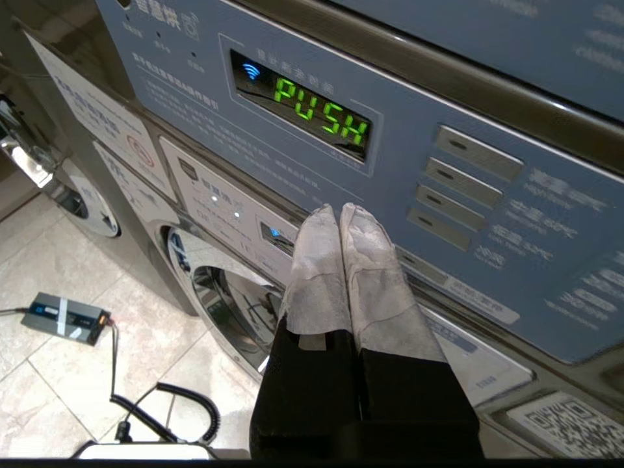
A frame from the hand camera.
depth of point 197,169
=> ~11.3 inches
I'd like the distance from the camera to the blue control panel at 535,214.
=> ~5.2 inches
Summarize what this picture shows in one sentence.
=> A two-fingered gripper is held in front of the control panel of a laundry machine, with more front-loading machines and a tiled floor below.
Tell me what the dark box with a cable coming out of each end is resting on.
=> The tiled floor.
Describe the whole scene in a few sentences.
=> A gripper with two pale, cloth-like fingertips on black mounts points toward a blue-grey control panel with a lit green display and a column of silver buttons. Below it are front-loading machines with round doors and lighter panels. On the beige tiled floor to the left lie a dark box with cables and a coiled black cord.
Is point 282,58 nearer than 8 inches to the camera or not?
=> yes
